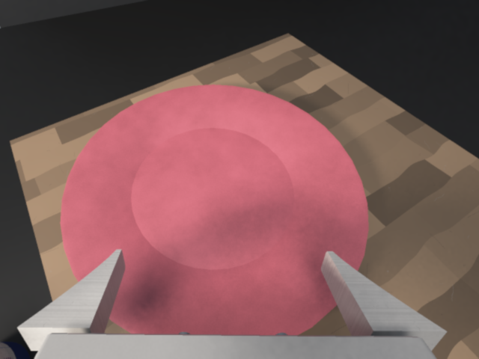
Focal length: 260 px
1. To center the gripper on point (179, 28), go left or right?
left
2. To center the gripper on point (468, 172), go left or right?
right
3. To center the gripper on point (147, 269), go left or right?
left
4. Report the distance the plate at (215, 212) lies ahead of the fingertips along the gripper's heading. I need it in centimeters. Number only.
7.9
5. In the camera on the hand, point (179, 28) is how much up or down from the gripper center line? I need it in centimeters. Number only. Count up as positive.
11.2
6. What up/down adjustment of the end effector, in its own frame, centers it on point (147, 269)? I need it in centimeters. Number only. Count up as positive.
-4.8
7. Along the gripper's forward direction, how far do the fingertips have left to point (147, 269)? I need it in centimeters. Number only.
3.4
